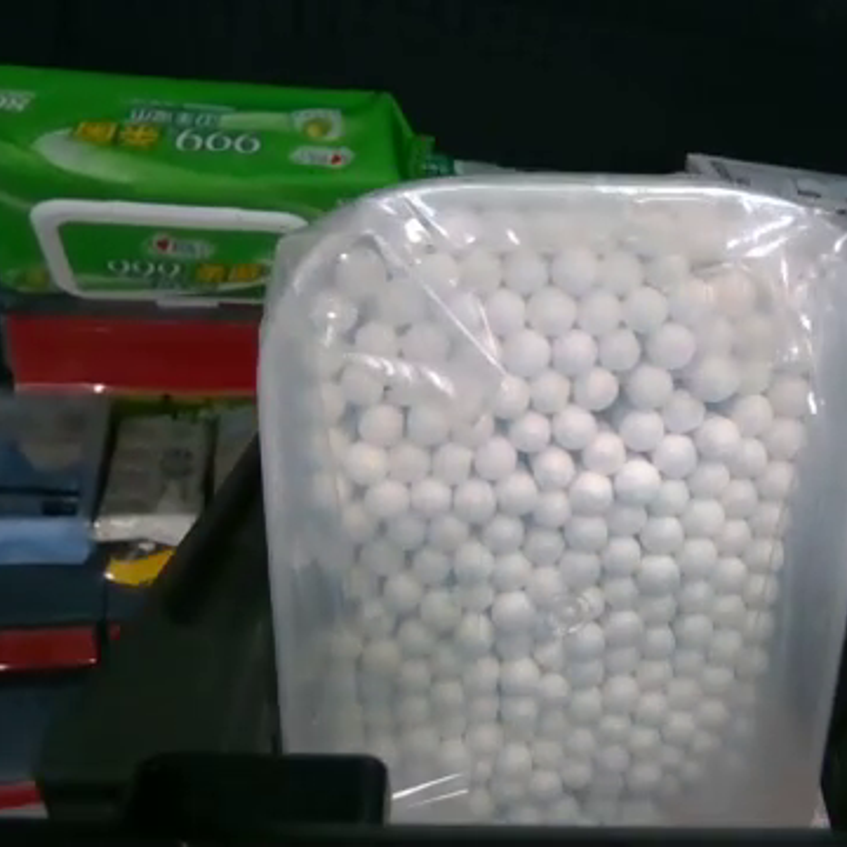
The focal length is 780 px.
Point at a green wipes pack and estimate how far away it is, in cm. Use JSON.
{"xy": [139, 177], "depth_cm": 31.4}
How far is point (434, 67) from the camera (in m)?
0.588
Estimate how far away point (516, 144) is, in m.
0.613
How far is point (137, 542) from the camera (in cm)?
72.0
